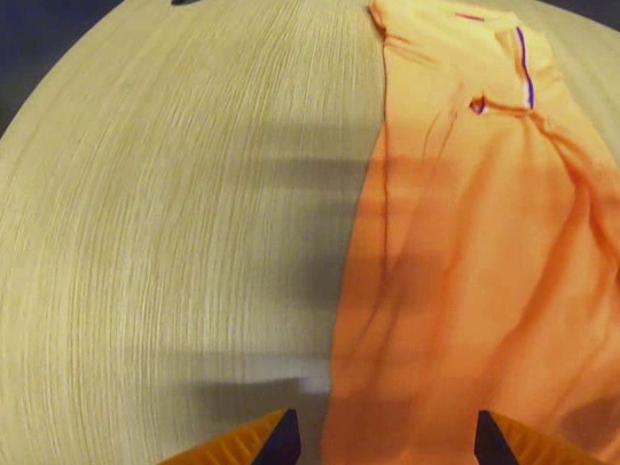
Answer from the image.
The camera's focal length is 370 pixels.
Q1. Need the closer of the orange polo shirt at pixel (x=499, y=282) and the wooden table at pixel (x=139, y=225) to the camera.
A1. The orange polo shirt.

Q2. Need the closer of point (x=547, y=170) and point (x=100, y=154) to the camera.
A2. Point (x=547, y=170).

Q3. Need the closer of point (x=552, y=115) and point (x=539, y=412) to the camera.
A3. Point (x=539, y=412).

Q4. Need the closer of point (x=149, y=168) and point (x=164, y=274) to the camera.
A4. Point (x=164, y=274).

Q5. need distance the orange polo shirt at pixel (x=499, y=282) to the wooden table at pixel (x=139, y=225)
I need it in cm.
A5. Roughly 24.4 centimetres.

